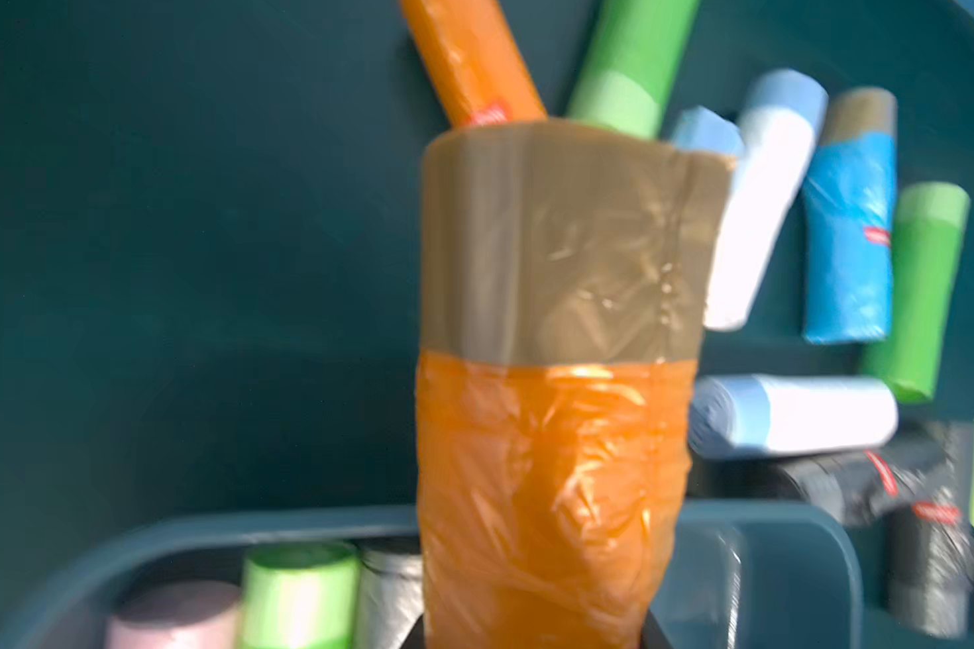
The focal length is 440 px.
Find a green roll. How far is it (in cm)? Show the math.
Position in the image: (620, 97)
Edge pixels: (600, 12), (686, 39)
Span in pixels = sqrt((686 - 600)^2 + (39 - 12)^2) = 90 px
Physical span ≈ 4.7 cm
Depth = focal length * physical span / span in pixels = 440 * 4.7 / 90 = 23.0 cm
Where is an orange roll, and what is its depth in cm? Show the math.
Position in the image: (461, 34)
Edge pixels: (422, 60), (507, 23)
Span in pixels = sqrt((507 - 422)^2 + (60 - 23)^2) = 93 px
Physical span ≈ 4.0 cm
Depth = focal length * physical span / span in pixels = 440 * 4.0 / 93 = 18.9 cm
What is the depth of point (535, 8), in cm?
24.7
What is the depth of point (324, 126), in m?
0.208
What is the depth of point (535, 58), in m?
0.247
